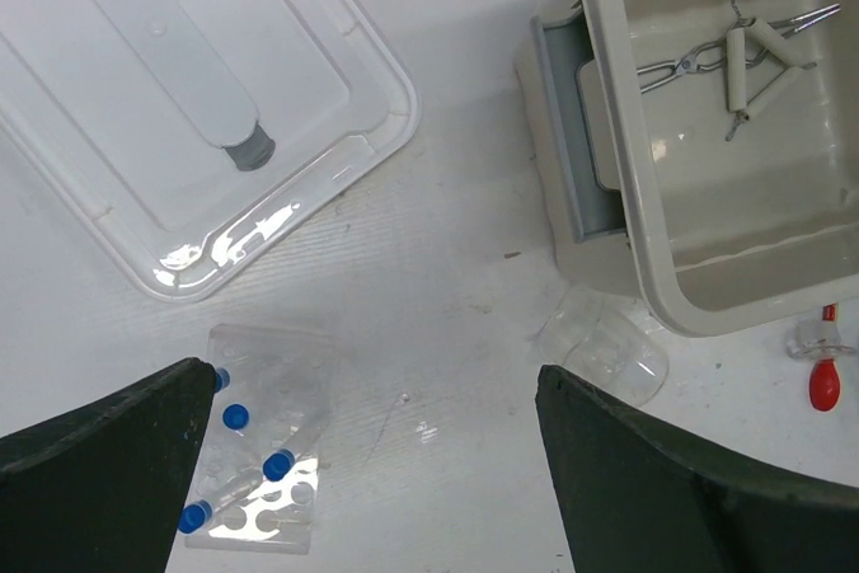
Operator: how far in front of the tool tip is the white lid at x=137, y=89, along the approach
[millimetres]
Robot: 236mm
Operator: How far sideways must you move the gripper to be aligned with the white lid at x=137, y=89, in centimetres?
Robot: Left 15.4cm
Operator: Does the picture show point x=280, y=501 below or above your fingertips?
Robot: Below
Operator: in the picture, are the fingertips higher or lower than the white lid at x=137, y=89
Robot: Lower
